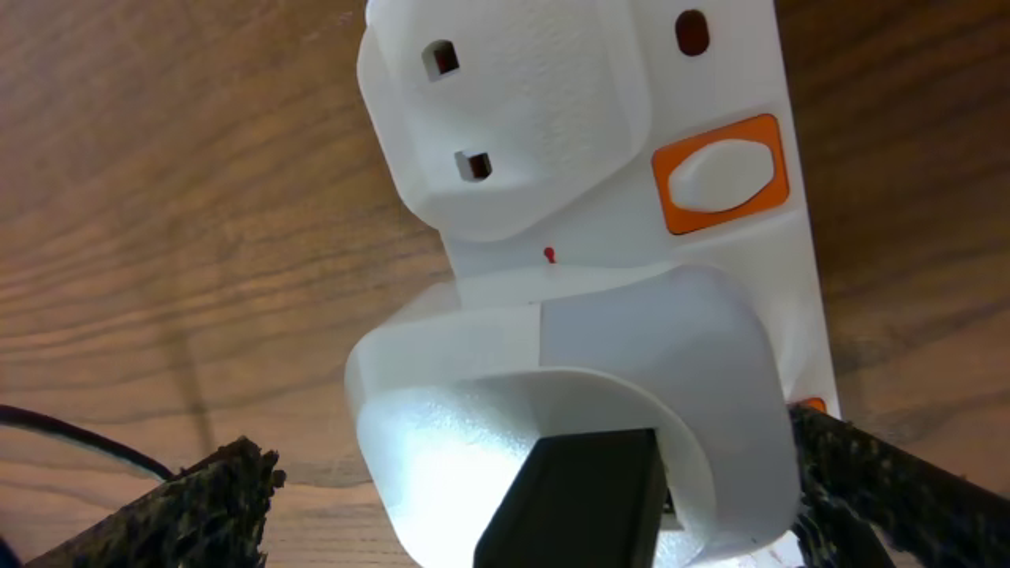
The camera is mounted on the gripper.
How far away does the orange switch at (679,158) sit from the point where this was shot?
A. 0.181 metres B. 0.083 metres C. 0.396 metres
B
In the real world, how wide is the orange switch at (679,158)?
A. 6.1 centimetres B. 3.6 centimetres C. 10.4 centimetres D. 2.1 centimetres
D
